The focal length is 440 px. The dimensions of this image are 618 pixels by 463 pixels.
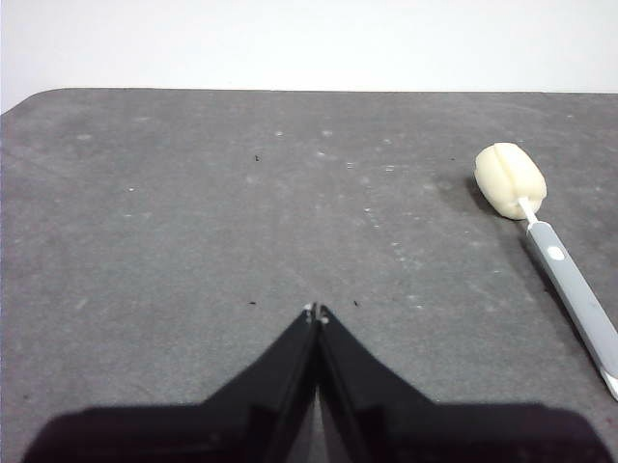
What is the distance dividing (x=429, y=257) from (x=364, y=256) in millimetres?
53

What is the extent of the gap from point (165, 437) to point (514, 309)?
30.6 centimetres

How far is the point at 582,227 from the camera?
41.3cm

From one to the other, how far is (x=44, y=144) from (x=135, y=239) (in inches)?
10.07

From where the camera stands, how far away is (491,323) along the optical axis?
29.9 cm

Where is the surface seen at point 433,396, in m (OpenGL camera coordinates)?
(0.066, -0.093, -0.248)

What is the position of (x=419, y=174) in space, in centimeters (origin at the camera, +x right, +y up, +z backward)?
(11.6, 6.5, -49.2)

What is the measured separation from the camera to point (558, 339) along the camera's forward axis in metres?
0.291

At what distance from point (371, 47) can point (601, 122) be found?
369mm

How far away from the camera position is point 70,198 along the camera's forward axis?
1.367ft

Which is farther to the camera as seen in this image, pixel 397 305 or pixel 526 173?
pixel 526 173

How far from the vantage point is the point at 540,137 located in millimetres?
604

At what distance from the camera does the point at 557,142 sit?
1.934ft

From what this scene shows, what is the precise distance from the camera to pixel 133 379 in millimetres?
250

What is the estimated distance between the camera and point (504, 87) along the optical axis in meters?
0.774

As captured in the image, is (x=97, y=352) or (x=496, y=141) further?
(x=496, y=141)

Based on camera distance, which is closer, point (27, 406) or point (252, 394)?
point (252, 394)

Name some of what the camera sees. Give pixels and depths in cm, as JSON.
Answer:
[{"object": "cup brush", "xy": [550, 240], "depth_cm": 35.0}]
